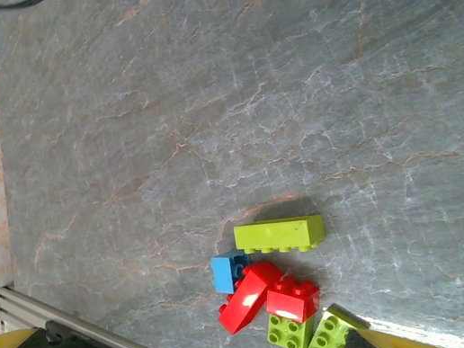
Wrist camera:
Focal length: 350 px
### If a vertical crop line were drawn between the yellow-green brick at x=301, y=233 and the small light-blue brick at x=227, y=265, which side, right or left, should you keep to retain the small light-blue brick at x=227, y=265?
left

### Suppose someone mistakenly exchanged the positions of the yellow-green brick at x=301, y=233 and the small light-blue brick at x=227, y=265. Would the yellow-green brick at x=301, y=233 end up on the left or right of the small light-blue brick at x=227, y=265 from this camera's view?
left

### Of the gripper's left or right sides in the wrist camera view, which one has the green brick at x=290, y=334?
right

